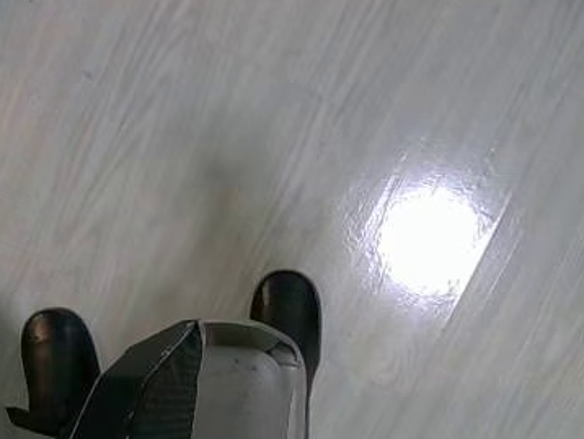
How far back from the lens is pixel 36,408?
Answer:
0.632 meters
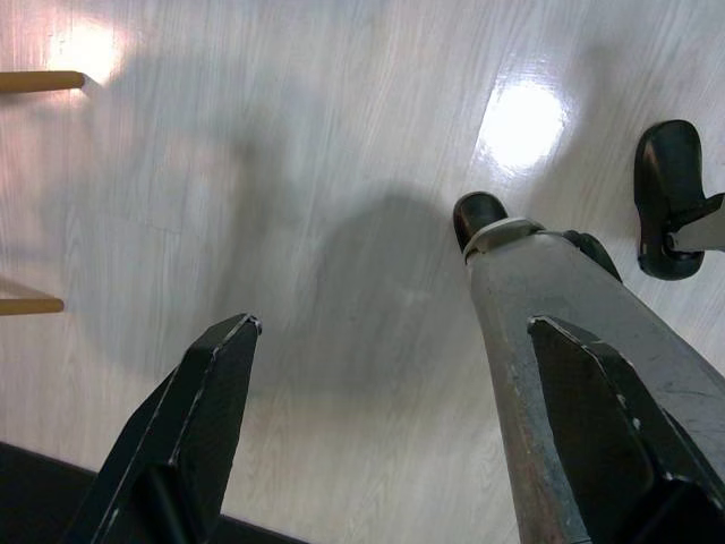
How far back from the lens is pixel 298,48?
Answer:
0.557 meters
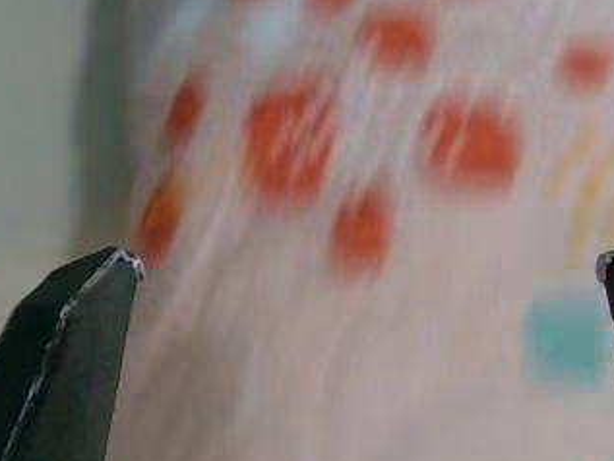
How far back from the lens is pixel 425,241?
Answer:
0.252 meters
